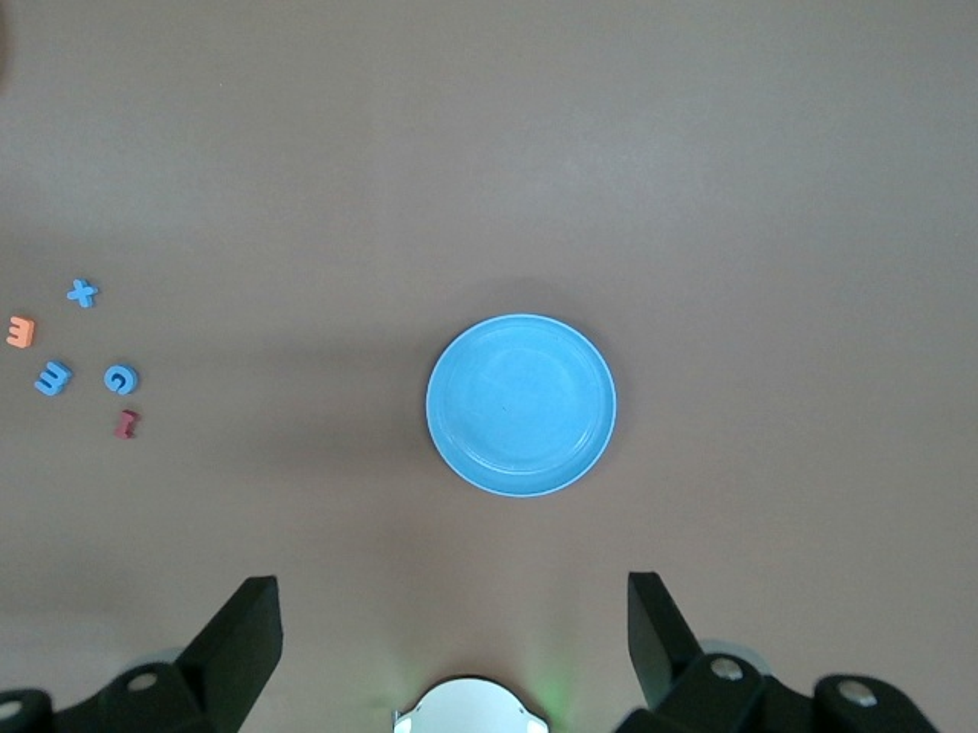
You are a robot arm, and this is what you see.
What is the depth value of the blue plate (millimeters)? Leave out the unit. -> 630
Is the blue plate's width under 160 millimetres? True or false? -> false
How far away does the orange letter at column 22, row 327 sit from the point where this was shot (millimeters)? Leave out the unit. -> 632
